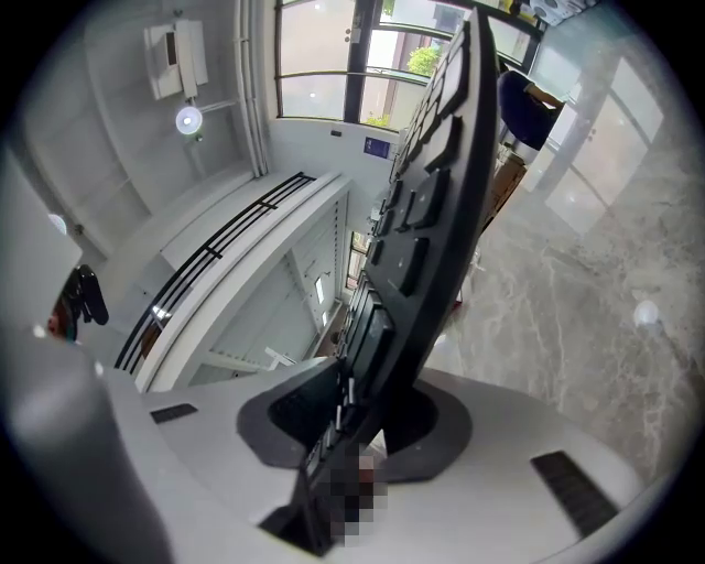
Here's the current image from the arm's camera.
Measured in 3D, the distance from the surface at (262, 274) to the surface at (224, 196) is 2.2 metres.
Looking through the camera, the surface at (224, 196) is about 2.7 metres away.
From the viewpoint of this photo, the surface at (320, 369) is 0.1 metres away.
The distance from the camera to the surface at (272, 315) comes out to 3.2 metres.
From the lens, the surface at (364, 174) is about 2.8 metres away.
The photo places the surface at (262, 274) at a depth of 2.2 metres.
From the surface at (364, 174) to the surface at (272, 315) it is 3.3 metres.
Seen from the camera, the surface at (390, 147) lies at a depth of 2.1 metres.
